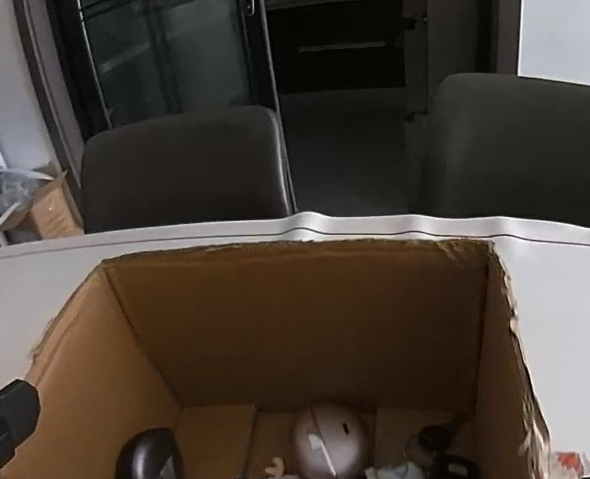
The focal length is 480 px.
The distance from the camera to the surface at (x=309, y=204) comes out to 6.8 feet.
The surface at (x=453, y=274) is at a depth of 0.8 feet.
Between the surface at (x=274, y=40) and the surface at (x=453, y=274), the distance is 10.7 feet.
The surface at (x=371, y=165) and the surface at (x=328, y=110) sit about 3.0 feet from each other.
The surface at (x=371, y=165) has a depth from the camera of 7.5 feet.
